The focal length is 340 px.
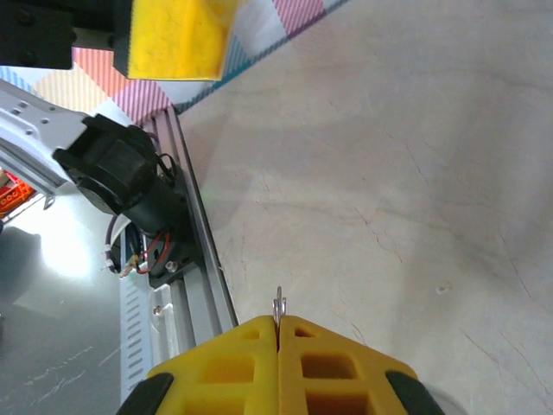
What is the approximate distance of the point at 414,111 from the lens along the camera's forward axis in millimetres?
372

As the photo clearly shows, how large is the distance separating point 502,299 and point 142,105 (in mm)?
649

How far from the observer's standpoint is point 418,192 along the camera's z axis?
0.311 m

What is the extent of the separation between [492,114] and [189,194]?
1.188 ft

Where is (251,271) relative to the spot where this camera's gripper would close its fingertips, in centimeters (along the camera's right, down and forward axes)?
(-2.2, 2.8, 25.0)

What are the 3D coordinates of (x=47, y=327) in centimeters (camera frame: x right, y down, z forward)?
(-29.0, 15.2, 43.2)

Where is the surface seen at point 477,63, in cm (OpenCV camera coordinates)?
(22.8, -16.1, 37.3)

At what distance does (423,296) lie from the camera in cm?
25.7

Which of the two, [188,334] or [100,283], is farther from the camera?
[100,283]

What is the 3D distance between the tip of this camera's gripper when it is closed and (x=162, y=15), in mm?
114

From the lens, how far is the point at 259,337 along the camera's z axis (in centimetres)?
8.0

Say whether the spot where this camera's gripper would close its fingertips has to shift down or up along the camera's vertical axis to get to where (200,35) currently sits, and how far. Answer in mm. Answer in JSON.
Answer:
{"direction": "up", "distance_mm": 93}

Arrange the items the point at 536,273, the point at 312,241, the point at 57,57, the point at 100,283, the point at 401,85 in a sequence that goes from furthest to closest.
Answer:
the point at 100,283 → the point at 401,85 → the point at 312,241 → the point at 536,273 → the point at 57,57

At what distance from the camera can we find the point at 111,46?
160 millimetres

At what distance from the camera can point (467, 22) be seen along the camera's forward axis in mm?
421

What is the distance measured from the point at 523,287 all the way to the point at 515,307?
0.016 meters

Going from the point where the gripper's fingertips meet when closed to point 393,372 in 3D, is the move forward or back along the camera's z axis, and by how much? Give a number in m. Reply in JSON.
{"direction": "back", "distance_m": 0.030}

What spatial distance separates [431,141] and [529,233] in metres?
0.128

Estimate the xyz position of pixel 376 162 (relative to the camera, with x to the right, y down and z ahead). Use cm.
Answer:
(10.9, -4.9, 35.5)

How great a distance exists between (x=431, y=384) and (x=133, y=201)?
0.326 meters

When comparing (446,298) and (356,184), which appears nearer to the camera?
(446,298)

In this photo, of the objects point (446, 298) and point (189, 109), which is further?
point (189, 109)

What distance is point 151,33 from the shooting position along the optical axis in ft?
0.413

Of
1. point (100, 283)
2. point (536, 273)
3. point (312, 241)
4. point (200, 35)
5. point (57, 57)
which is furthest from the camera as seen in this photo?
point (100, 283)

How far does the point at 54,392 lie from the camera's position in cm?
36.2

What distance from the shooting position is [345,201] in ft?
1.124

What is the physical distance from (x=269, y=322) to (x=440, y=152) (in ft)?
0.992
